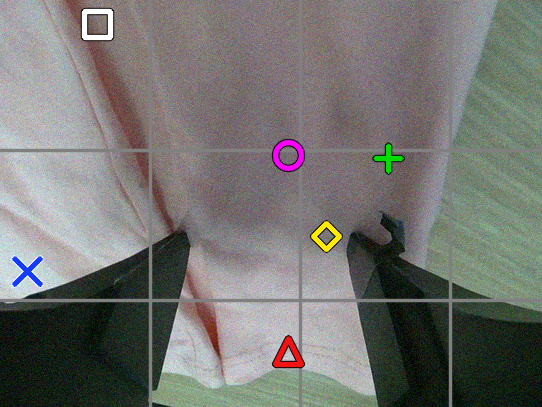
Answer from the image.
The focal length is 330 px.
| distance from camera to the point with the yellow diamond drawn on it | 15 cm |
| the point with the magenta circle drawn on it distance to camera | 13 cm |
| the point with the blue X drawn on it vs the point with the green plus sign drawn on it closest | The point with the green plus sign drawn on it |
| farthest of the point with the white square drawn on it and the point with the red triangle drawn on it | The point with the red triangle drawn on it |
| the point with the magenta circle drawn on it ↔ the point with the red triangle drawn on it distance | 13 cm |
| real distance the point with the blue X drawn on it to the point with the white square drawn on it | 13 cm |
